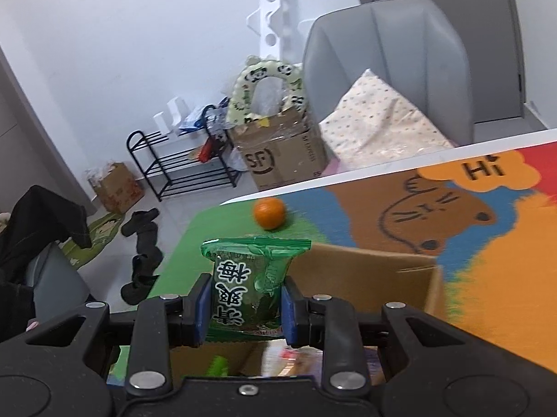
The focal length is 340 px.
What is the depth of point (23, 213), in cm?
125.3
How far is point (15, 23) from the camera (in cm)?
191.0
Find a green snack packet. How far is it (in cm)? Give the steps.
Position in the image: (250, 267)
Endpoints: (255, 236), (260, 339)
Size in pixels = √((260 - 255)² + (339 - 236)²) = 103 px
True size ≈ 4.2 cm
Depth = focal length × true size / size in pixels = 340 × 4.2 / 103 = 13.9 cm
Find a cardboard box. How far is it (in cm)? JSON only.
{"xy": [118, 191], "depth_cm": 241.9}
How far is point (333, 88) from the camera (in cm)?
91.4
